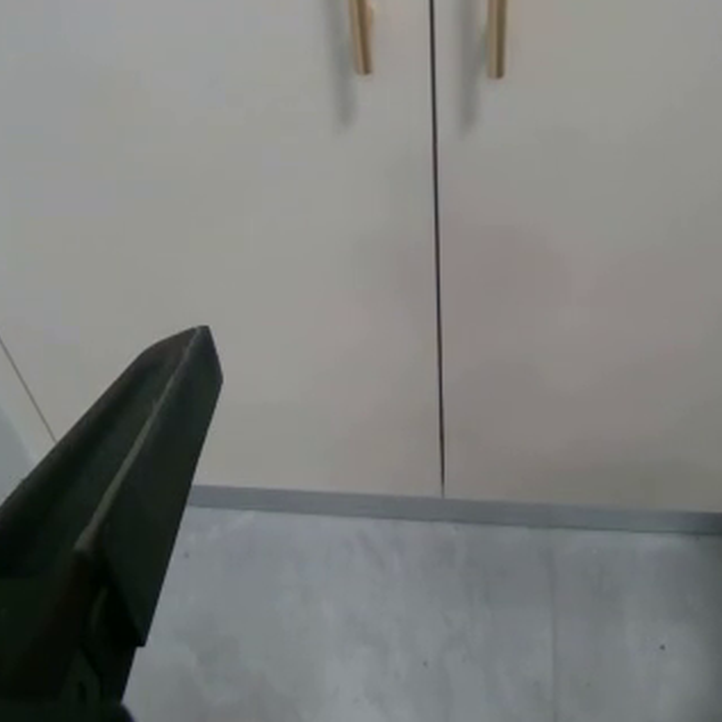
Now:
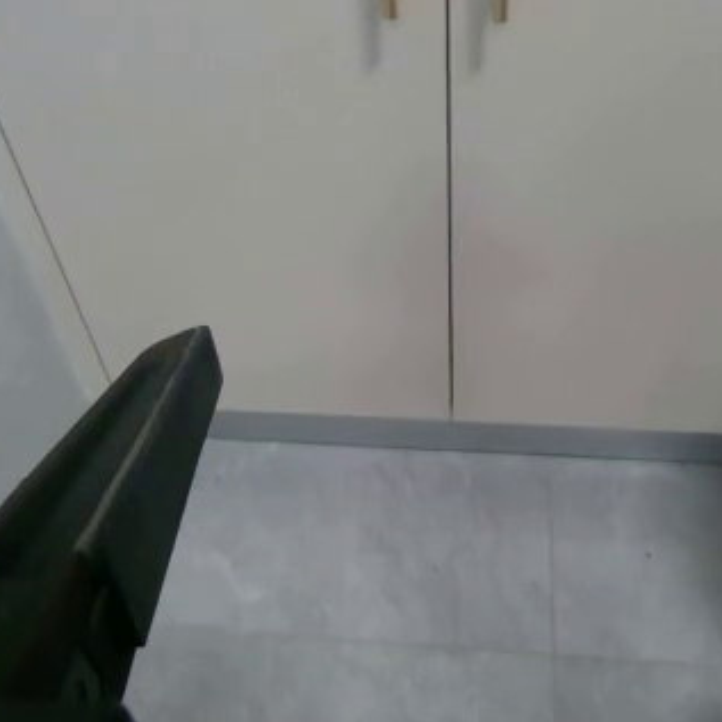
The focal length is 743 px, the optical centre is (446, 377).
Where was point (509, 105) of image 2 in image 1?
[506, 168]
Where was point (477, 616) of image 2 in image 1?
[471, 721]
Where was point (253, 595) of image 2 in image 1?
[222, 696]
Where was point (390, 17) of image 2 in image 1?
[363, 71]
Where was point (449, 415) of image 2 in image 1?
[440, 492]
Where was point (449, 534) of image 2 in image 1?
[441, 621]
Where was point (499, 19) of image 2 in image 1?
[495, 73]
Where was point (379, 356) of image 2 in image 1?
[360, 432]
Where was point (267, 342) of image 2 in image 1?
[234, 418]
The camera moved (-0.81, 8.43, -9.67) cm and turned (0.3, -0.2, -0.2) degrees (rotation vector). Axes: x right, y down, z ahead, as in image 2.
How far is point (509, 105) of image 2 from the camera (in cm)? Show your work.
Match in image 1: (506, 168)
Lens distortion: small
Corrected for the turn = (506, 168) rotated by (-0.3, 0.2, 0.2) degrees = (509, 172)
Parallax in y = 172 − 105 = 67 px
Pixels from centre = 172 − 377 = -205 px
Depth = (focal length × move down − pixels from centre × move ahead) / parallax = (743 × 8.43 − (-205) × (-9.67)) / 67 = (6263.49 − 1982.35) / 67 = 4281.14 / 67 = 63.9 cm
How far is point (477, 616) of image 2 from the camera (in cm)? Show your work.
Match in image 1: (471, 721)
Lens distortion: small
Corrected for the turn = (471, 721) rotated by (-0.3, 0.2, 0.2) degrees = (472, 726)
Parallax in y = 726 − 616 = 110 px
Pixels from centre = 726 − 377 = 349 px
Depth = (focal length × move down − pixels from centre × move ahead) / parallax = (743 × 8.43 − 349 × (-9.67)) / 110 = (6263.49 − (-3374.83)) / 110 = 9638.32 / 110 = 87.6 cm
